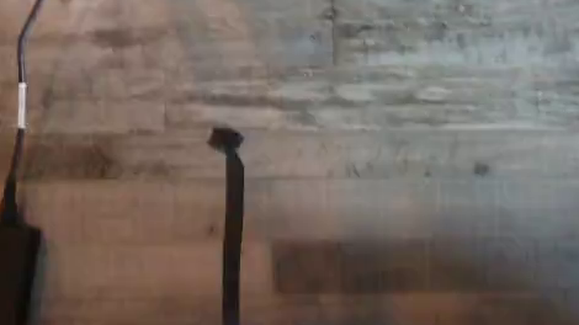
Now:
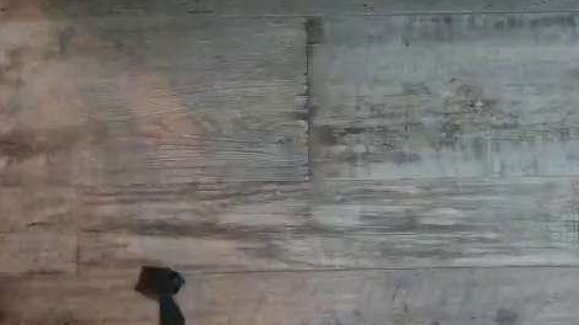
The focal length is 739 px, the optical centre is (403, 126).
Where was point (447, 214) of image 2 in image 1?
[437, 92]
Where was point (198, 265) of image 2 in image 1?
[253, 127]
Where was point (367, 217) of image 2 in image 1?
[377, 93]
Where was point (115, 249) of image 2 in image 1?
[192, 115]
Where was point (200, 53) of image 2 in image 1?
out of view
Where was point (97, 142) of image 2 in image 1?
[177, 36]
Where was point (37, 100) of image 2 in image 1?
[133, 5]
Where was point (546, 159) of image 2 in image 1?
[512, 50]
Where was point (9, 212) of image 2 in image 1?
[114, 87]
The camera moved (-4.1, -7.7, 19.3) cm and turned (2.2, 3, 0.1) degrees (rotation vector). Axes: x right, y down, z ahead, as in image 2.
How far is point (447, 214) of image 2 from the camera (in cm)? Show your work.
Same point in image 1: (437, 92)
Lens distortion: small
With the camera's turn undone = (437, 92) rotated by (-2.2, -3, -0.1) degrees = (398, 120)
Disparity in y = 120 - 214 = -94 px
Pixels from centre = 120 - 126 = -6 px
Depth = (focal length · move down - pixels from centre · move ahead) / disparity = (739 · (-7.7) - (-6) · 19.3) / (-94) = (-5690.3 - (-115.8)) / (-94) = -5574.5 / (-94) = 59.3 cm
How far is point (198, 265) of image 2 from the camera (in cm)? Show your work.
Same point in image 1: (253, 127)
Lens distortion: small
With the camera's turn undone = (253, 127) rotated by (-2.2, -3, -0.1) degrees = (212, 156)
Disparity in y = 156 - 265 = -109 px
Pixels from centre = 156 - 126 = 30 px
Depth = (focal length · move down - pixels from centre · move ahead) / disparity = (739 · (-7.7) - 30 · 19.3) / (-109) = (-5690.3 - 579) / (-109) = -6269.3 / (-109) = 57.5 cm
